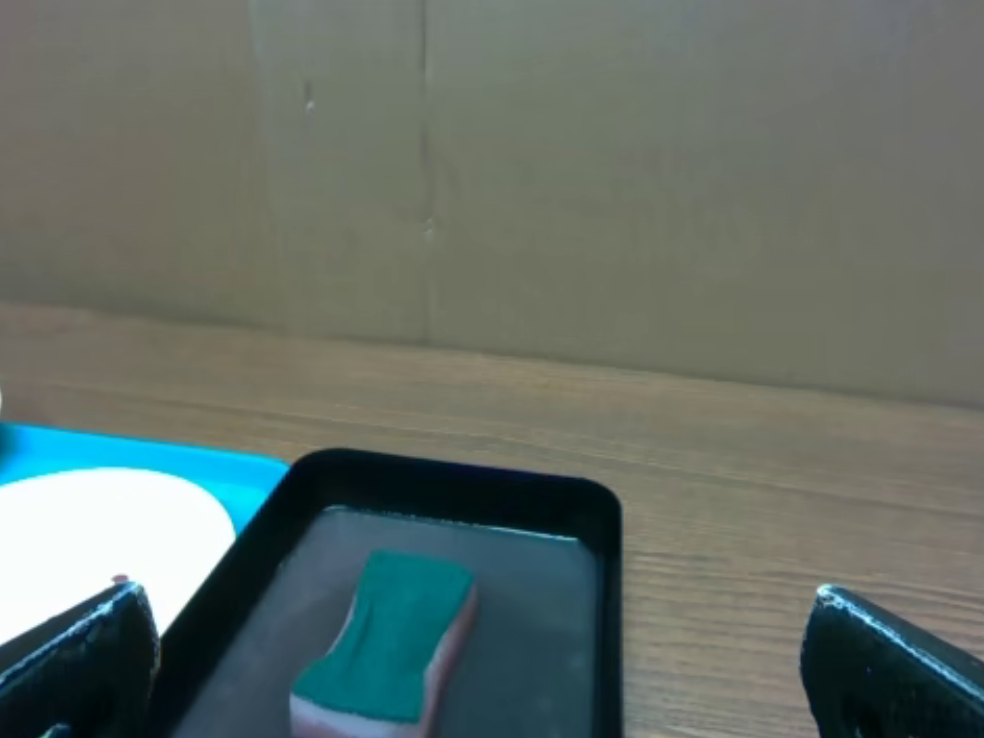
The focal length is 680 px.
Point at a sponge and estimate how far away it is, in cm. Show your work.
Position in the image: (367, 689)
Edge pixels: (338, 637), (448, 677)
Size in pixels = √((448 − 338)² + (677 − 637)²) = 117 px
Physical size ≈ 5.0 cm
Distance from the camera = focal length × physical size ÷ size in pixels = 680 × 5.0 ÷ 117 = 29.1 cm
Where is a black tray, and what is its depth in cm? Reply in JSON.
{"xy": [526, 524], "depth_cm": 39.4}
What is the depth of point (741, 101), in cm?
50.0
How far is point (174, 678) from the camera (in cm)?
28.1
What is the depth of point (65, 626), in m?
0.077
